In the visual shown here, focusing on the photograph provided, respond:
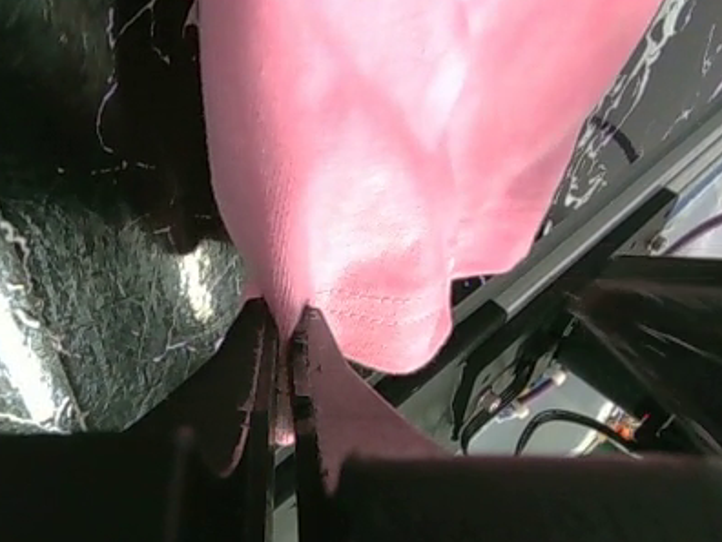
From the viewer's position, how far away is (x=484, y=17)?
170mm

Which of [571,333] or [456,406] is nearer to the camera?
[456,406]

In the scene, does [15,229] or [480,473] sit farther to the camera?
[15,229]

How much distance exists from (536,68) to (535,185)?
5.6 centimetres

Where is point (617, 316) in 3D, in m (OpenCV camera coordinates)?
(0.075, 0.013, 0.218)

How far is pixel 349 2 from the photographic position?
13.0cm

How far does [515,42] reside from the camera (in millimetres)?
189

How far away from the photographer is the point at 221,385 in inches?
3.71

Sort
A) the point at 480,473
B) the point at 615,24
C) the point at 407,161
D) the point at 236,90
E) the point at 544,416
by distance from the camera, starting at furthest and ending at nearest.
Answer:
the point at 544,416 → the point at 615,24 → the point at 407,161 → the point at 236,90 → the point at 480,473

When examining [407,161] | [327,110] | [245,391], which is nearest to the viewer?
[245,391]

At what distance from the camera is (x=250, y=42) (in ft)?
0.369

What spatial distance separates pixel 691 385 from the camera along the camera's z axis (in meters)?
0.211

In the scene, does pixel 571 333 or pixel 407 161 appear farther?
pixel 571 333

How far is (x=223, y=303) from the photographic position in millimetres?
181

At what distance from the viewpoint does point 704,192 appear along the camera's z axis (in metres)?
0.546

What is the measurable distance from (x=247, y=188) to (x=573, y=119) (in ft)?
0.524

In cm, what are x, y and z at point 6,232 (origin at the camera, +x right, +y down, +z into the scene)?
(-6.2, -0.7, 11.9)

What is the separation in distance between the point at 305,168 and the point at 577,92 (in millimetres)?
138

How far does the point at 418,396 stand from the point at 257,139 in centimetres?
23.5

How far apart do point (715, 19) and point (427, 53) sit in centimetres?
25.1

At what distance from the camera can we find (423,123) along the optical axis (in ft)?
0.540

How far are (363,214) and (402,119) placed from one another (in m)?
0.023

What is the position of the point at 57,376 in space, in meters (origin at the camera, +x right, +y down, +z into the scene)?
(-0.066, 0.023, 0.151)
